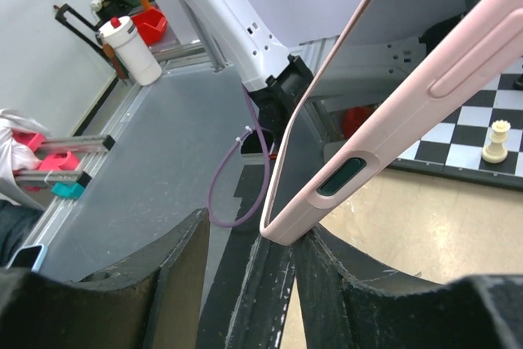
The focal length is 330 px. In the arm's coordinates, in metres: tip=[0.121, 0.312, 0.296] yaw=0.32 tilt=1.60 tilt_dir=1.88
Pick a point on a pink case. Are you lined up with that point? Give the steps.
Pink case: pixel (515, 15)
Where the gripper would land if it went straight down: below the image
Error right in the image ≈ 0.076 m
Error up in the image ≈ -0.036 m, ignoring height (the point only appears above the landing spot because of the viewpoint)
Image right, in the arm's axes = (cos(yaw), sin(yaw)) = (cos(0.32), sin(0.32)) = (0.949, 0.315)
Image up, in the arm's axes = (-sin(yaw), cos(yaw)) = (-0.315, 0.949)
Move = error right × image right + error up × image up = 0.076 × (0.949, 0.315) + (-0.036) × (-0.315, 0.949) = (0.083, -0.010) m
New position = tip + move = (0.121, 0.312) + (0.083, -0.010) = (0.204, 0.302) m
Length of the move = √(0.083² + (-0.010)²) = 0.084 m
Lined up (within 0.02 m)? 0.084 ≥ 0.02, so no
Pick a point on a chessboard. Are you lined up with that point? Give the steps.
Chessboard: pixel (444, 155)
Where the gripper would land if it went straight down: below the image
Error right in the image ≈ 0.182 m
Error up in the image ≈ 0.224 m
Image right, in the arm's axes = (cos(yaw), sin(yaw)) = (cos(0.32), sin(0.32)) = (0.949, 0.315)
Image up, in the arm's axes = (-sin(yaw), cos(yaw)) = (-0.315, 0.949)
Move = error right × image right + error up × image up = 0.182 × (0.949, 0.315) + 0.224 × (-0.315, 0.949) = (0.102, 0.270) m
New position = tip + move = (0.121, 0.312) + (0.102, 0.270) = (0.223, 0.582) m
Length of the move = √(0.102² + 0.270²) = 0.289 m
Lined up (within 0.02 m)? 0.289 ≥ 0.02, so no
